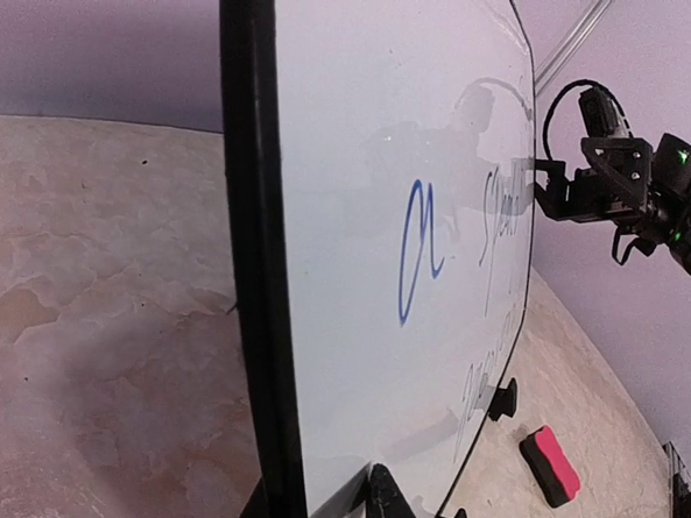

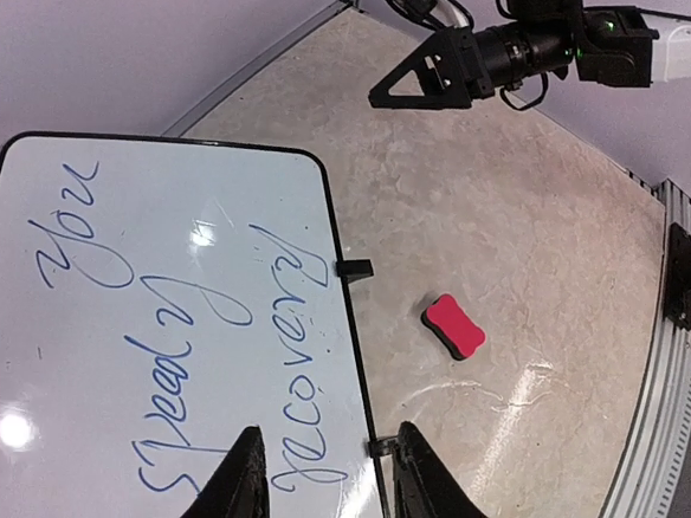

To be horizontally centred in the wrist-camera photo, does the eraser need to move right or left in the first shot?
left
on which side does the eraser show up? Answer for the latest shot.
right
